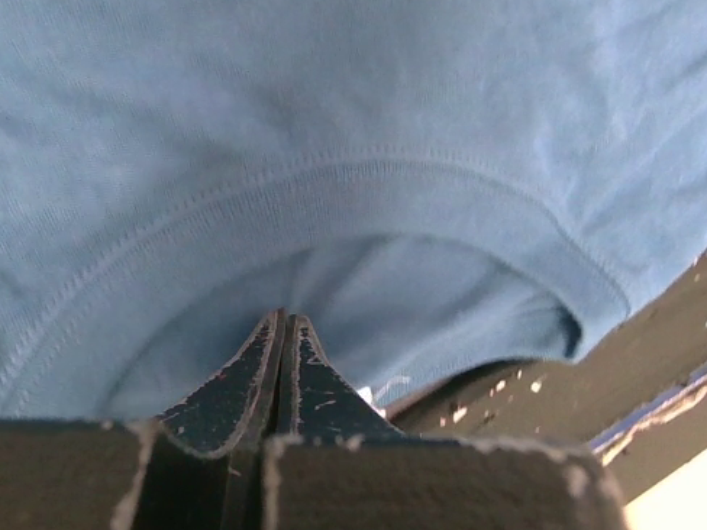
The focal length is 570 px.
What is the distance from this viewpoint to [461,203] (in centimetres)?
14.3

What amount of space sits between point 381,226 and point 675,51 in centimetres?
9.6

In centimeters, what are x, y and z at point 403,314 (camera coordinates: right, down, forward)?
(1.3, 1.3, 15.2)

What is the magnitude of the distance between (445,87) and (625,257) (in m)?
0.090

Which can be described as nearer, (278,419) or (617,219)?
(278,419)

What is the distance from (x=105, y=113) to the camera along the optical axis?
10.3 centimetres

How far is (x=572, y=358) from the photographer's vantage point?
19.0 cm

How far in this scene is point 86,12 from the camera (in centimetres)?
9.4

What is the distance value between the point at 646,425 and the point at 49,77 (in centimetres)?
25.1

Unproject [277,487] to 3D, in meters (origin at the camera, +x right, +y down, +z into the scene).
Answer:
(-0.004, 0.012, 0.031)

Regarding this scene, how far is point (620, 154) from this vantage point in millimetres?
163

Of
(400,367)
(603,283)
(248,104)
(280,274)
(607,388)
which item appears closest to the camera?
(248,104)

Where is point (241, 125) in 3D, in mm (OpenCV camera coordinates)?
(-23, -28, 113)

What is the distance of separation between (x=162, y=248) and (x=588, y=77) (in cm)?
11.1

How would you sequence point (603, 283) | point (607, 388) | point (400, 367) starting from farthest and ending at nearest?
point (607, 388) → point (603, 283) → point (400, 367)

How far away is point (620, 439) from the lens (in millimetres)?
243

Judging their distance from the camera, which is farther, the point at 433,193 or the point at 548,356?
the point at 548,356

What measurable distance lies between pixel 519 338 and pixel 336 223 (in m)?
0.081

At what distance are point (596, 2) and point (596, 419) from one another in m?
0.162

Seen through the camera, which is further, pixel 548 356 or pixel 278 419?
pixel 548 356

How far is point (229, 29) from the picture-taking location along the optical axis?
0.344 feet

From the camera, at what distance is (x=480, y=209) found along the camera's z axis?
0.146 meters

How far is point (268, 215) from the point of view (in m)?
0.123
